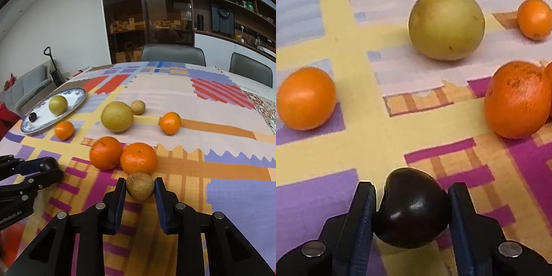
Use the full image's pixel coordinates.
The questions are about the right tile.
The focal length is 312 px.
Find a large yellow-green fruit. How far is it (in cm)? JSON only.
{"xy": [447, 29], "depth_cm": 17.8}
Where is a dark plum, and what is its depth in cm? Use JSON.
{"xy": [411, 209], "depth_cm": 10.4}
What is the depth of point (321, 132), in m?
0.166
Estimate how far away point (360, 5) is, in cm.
25.4
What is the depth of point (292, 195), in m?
0.141
